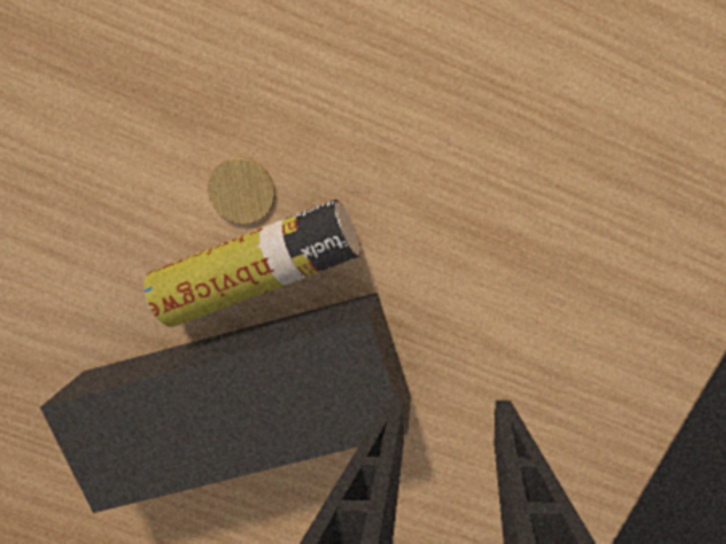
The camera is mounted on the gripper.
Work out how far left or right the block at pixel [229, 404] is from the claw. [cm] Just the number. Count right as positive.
-7.4
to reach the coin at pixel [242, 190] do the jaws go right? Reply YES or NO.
NO
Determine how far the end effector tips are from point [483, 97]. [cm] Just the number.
11.1
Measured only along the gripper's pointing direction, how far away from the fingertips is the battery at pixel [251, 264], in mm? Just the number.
59
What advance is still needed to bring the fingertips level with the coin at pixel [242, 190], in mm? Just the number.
78
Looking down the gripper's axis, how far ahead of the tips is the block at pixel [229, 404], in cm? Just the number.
5.2
